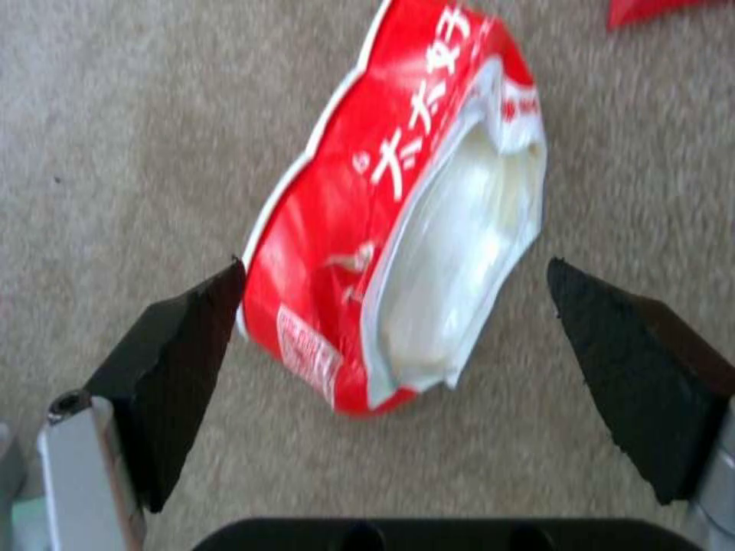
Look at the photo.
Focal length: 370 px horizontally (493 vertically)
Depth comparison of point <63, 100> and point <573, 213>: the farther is point <63, 100>.
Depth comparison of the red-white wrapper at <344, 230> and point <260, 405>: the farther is point <260, 405>.
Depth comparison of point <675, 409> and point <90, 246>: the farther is point <90, 246>.
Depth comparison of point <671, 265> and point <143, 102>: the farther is point <143, 102>.
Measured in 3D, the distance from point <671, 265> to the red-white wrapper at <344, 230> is 14.0 cm.
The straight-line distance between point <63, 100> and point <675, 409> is 38.8 cm.
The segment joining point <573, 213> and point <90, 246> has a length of 30.1 cm.
